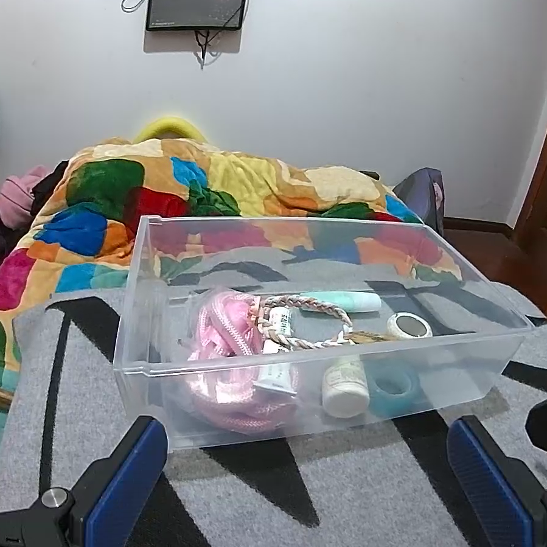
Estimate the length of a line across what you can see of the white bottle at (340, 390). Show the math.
Actual span ≈ 2.6 cm
Opposite edges: (321, 394), (367, 385)
Span in pixels = √((367 - 321)² + (394 - 385)²) = 47 px
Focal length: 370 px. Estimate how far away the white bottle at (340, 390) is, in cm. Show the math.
Distance from the camera = focal length × actual span / span in pixels = 370 × 2.6 / 47 = 20.5 cm
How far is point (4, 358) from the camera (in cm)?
36.1
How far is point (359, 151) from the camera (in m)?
1.750
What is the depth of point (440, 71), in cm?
153.2
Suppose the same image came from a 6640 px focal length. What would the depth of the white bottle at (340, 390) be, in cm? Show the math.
Distance from the camera = focal length × actual span / span in pixels = 6640 × 2.6 / 47 = 367.3 cm
